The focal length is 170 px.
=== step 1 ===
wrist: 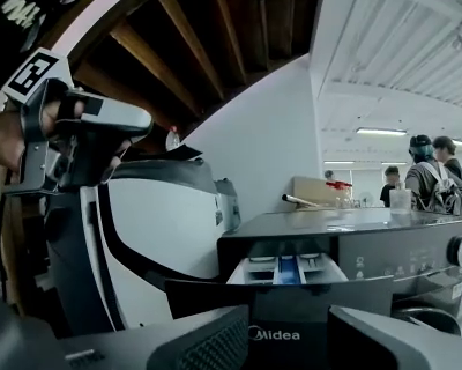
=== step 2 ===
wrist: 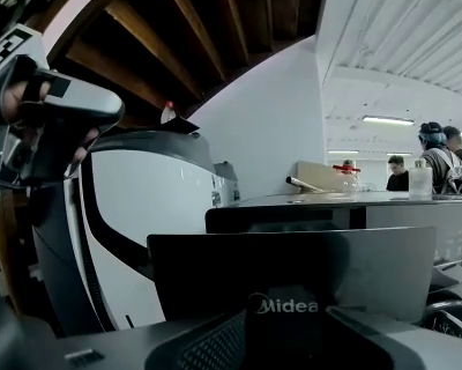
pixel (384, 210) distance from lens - 0.15 m
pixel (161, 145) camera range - 0.46 m
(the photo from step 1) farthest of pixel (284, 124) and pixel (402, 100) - Pixel (402, 100)
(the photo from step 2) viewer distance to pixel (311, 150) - 1.51 m
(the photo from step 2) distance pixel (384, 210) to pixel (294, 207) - 0.11 m
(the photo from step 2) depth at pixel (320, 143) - 1.50 m
